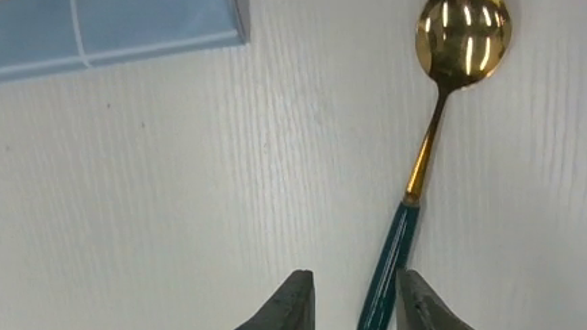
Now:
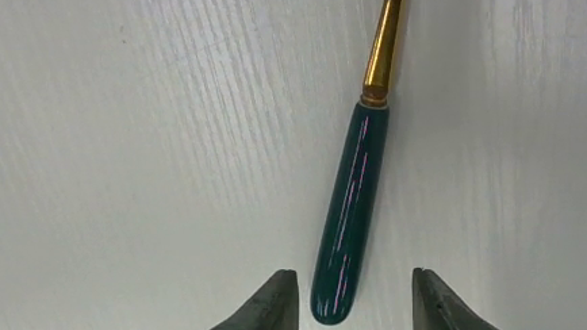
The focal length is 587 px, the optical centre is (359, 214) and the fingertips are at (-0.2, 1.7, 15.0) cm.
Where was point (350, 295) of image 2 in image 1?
out of view
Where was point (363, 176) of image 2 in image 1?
[399, 249]
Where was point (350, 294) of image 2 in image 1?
[383, 329]
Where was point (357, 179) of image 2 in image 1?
[396, 250]
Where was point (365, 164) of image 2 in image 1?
[402, 241]
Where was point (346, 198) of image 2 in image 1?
[387, 263]
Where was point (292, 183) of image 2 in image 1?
[353, 251]
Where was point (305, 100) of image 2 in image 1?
[368, 199]
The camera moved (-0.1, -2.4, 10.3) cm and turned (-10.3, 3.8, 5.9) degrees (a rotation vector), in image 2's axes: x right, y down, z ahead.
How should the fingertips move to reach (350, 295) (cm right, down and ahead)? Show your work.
Match in image 1: out of view, so can't triangulate
Depth by eye ≈ 20.4 cm
Right of the camera = (x - centre x) × depth / focal length = (350 - 359) × 20.4 / 587 = -0.3 cm
Down from the camera = (y - centre y) × depth / focal length = (295 - 214) × 20.4 / 587 = 2.8 cm
From the fingertips = (right, down, depth) - fingertips = (-0.3, 2.8, 20.4) - (-0.2, 1.7, 15.0) = (-0.1, 1.1, 5.4) cm
Between the fingers? no
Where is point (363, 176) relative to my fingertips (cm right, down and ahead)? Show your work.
Match in image 1: (399, 249)
Lens distortion: small
With the camera's turn undone = (399, 249) rotated by (10.3, -3.8, -5.9) degrees = (358, 141)
Disparity in y = 141 - 176 = -35 px
Pixels from centre = 141 - 214 = -73 px
Depth = (focal length × move down - pixels from centre × move ahead) / disparity = (587 × (-2.4) - (-73) × 10.3) / (-35) = (-1408.8 - (-751.9)) / (-35) = -656.9 / (-35) = 18.8 cm
Right of the camera = (x - centre x) × depth / focal length = (363 - 359) × 18.8 / 587 = 0.1 cm
Down from the camera = (y - centre y) × depth / focal length = (176 - 214) × 18.8 / 587 = -1.2 cm
From the fingertips = (right, down, depth) - fingertips = (0.1, -1.2, 18.8) - (-0.2, 1.7, 15.0) = (0.3, -2.9, 3.8) cm
Between the fingers? no
